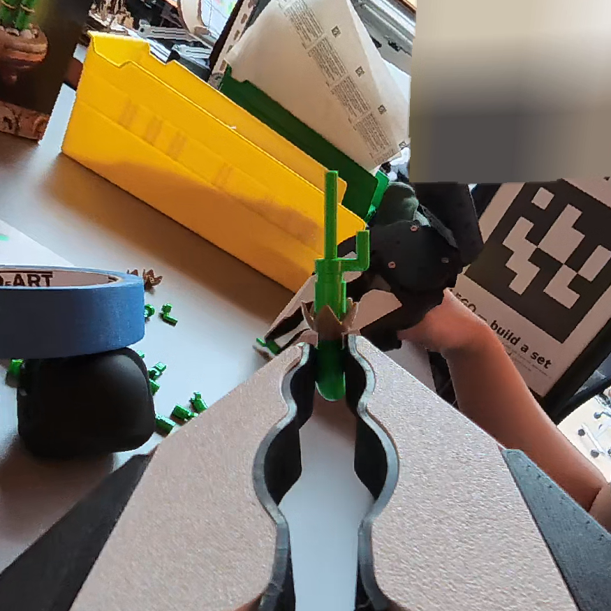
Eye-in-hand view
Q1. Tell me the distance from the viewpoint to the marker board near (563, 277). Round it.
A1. about 26 in

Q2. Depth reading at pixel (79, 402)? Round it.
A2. about 9 in

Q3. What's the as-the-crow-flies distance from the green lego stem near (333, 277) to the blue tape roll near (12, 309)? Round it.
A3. about 5 in

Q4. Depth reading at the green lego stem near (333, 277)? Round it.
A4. about 5 in

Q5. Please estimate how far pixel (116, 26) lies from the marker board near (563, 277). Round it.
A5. about 32 in

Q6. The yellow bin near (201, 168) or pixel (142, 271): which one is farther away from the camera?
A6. the yellow bin near (201, 168)

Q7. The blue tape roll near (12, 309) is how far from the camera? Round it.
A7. about 8 in

